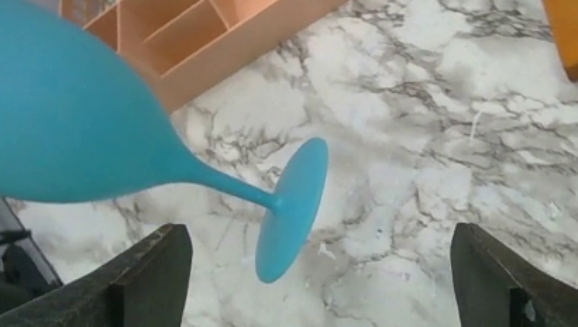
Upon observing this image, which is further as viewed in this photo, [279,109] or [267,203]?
[279,109]

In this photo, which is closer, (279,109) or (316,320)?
(316,320)

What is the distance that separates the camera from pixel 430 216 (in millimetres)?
392

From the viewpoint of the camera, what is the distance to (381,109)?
44.9 cm

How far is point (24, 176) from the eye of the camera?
239 mm

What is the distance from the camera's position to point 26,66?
0.758 feet

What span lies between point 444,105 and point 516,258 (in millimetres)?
316

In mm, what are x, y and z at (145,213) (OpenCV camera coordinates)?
(-127, 45, 564)

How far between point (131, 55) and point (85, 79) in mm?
299

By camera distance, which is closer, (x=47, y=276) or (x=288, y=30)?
(x=288, y=30)

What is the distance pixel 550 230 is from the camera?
341mm

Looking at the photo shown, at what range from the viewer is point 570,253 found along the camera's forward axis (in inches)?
13.00

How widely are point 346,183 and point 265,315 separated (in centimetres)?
11.0

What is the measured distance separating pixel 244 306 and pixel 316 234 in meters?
0.076

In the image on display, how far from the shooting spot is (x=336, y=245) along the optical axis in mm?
427

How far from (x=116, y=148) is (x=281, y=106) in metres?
0.274

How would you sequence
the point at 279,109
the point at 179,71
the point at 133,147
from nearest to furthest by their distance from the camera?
1. the point at 133,147
2. the point at 279,109
3. the point at 179,71

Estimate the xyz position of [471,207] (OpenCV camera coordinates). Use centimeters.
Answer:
(11.5, 2.8, 37.7)

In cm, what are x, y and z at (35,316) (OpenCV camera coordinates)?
(-3.7, 2.3, 9.4)

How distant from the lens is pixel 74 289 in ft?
0.348

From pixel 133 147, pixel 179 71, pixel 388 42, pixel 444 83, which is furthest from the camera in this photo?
pixel 179 71

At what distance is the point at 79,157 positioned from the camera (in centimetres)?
24.3

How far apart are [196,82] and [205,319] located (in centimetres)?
21.4
